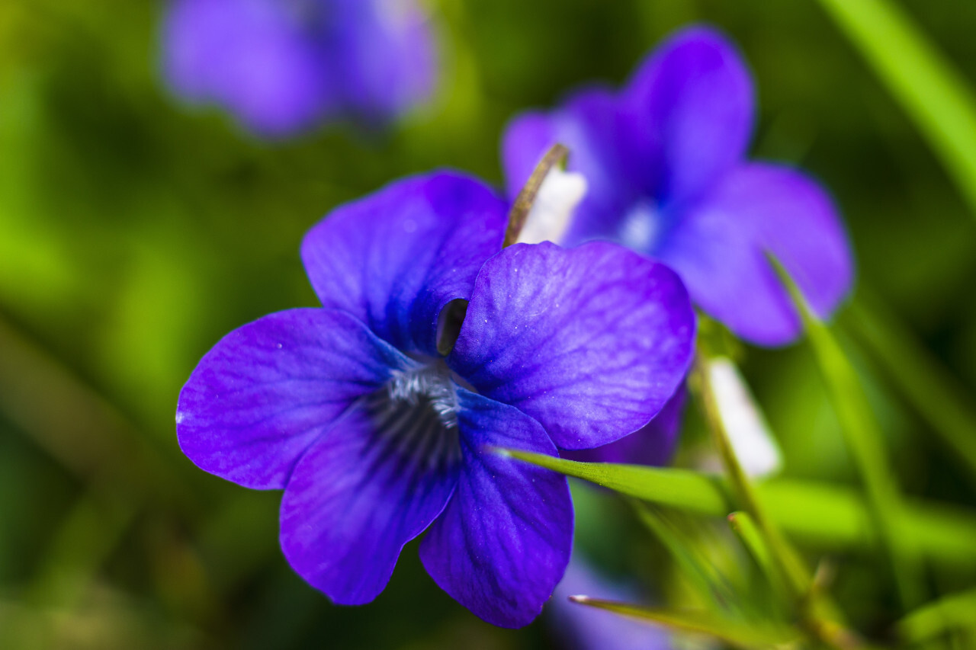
<question>From this vantage point, how far off is the violet petal at (578, 337) (cm)? No need to be exact.</question>
<answer>~5 cm</answer>
